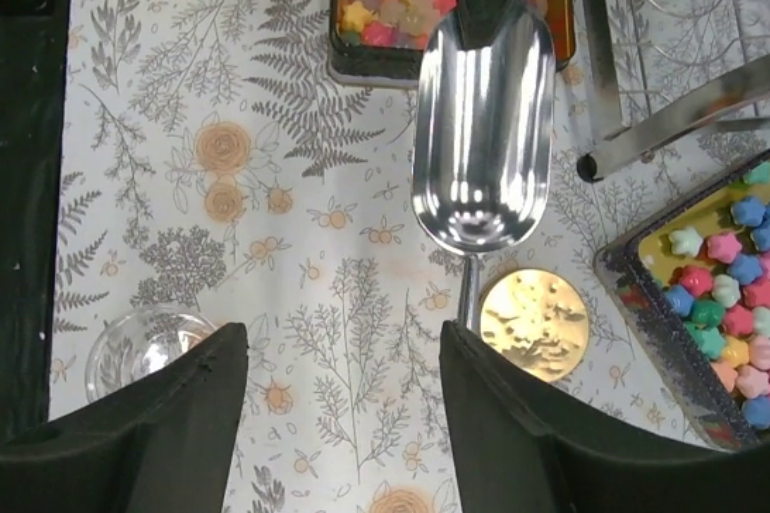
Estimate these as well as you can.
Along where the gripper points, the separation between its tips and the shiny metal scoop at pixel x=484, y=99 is 124 millimeters.
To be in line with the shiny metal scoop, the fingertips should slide 58 millimeters right.
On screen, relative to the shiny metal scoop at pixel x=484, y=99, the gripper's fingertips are lower.
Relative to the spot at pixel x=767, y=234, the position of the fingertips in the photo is lower.
